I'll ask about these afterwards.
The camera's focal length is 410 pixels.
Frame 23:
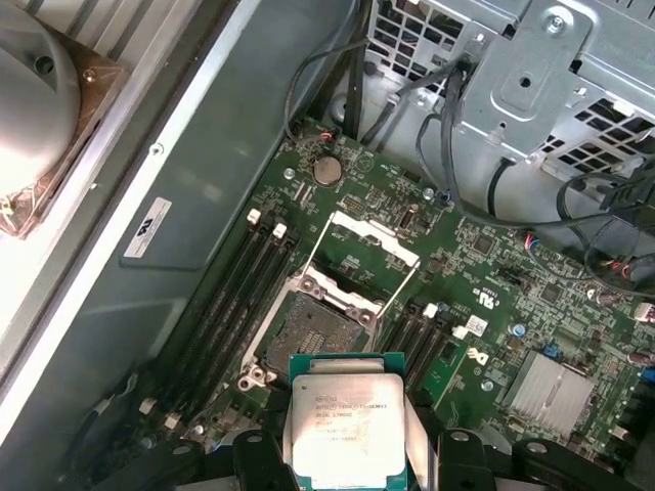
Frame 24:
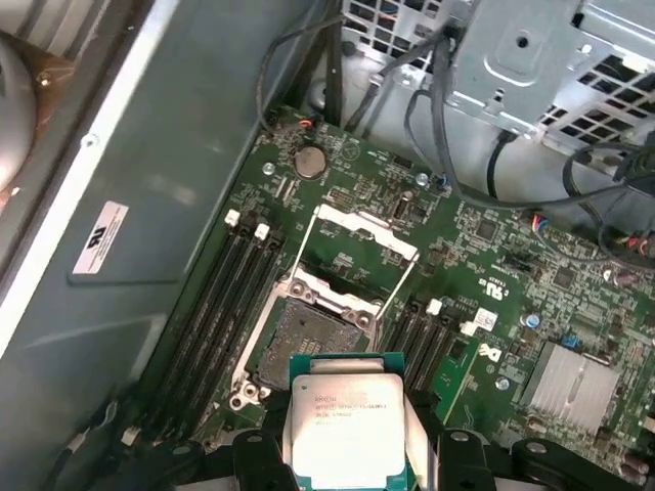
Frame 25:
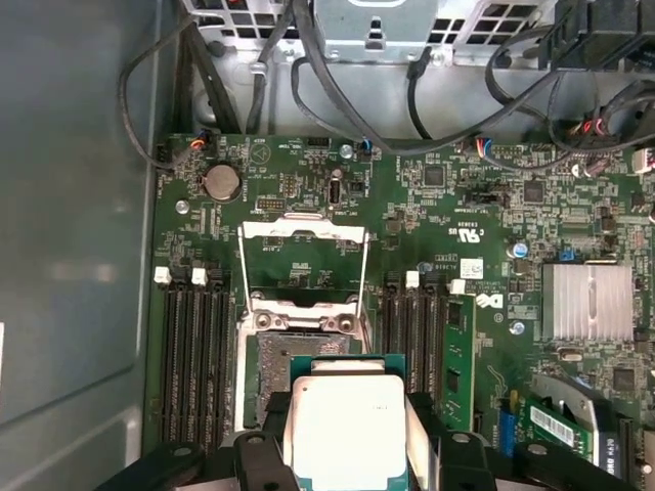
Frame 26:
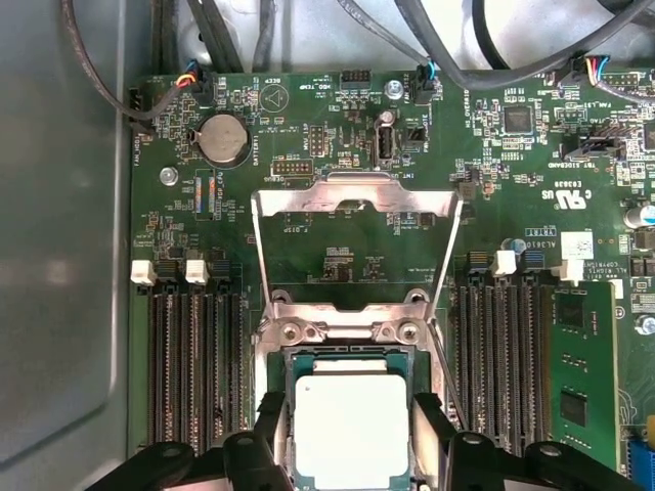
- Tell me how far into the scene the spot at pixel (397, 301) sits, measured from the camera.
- 165 mm
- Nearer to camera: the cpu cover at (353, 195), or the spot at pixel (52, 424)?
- The spot at pixel (52, 424)
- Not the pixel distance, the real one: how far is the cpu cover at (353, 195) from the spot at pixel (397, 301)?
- 47 mm
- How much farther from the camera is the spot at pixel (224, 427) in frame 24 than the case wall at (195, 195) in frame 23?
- 46 mm
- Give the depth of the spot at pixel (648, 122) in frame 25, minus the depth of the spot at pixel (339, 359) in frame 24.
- 67 mm
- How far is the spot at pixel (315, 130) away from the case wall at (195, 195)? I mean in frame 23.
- 118 mm
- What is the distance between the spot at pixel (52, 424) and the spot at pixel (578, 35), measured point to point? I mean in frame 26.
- 259 mm
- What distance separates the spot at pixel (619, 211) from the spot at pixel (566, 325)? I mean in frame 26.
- 58 mm
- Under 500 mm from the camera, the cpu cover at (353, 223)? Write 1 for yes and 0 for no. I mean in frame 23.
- 1
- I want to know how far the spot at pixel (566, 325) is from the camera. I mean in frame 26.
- 148 mm
